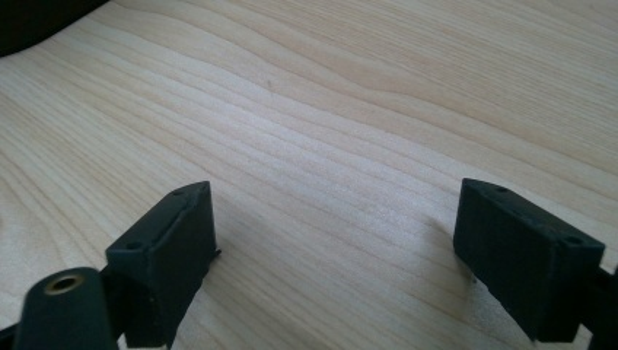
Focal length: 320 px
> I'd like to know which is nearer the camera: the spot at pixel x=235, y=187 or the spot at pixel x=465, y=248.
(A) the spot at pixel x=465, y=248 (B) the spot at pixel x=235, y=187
(A) the spot at pixel x=465, y=248
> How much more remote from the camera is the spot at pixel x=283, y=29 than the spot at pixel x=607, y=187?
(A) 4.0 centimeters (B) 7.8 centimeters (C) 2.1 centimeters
(A) 4.0 centimeters
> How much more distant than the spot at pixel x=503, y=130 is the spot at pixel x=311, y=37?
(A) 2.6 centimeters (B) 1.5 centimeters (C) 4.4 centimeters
(A) 2.6 centimeters
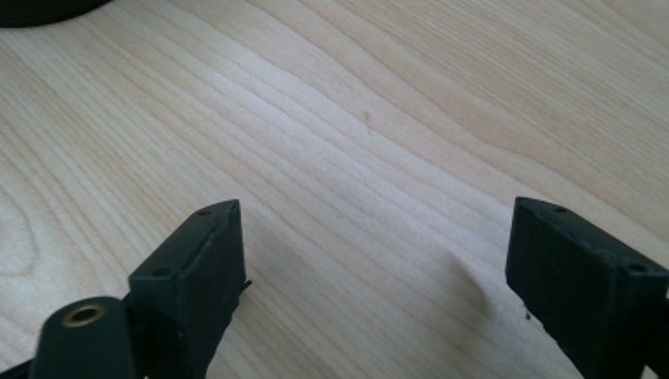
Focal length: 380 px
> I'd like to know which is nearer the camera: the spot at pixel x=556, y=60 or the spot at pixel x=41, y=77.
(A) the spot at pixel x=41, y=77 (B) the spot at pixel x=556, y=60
(A) the spot at pixel x=41, y=77
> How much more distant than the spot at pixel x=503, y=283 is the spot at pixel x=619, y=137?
2.6 centimeters.
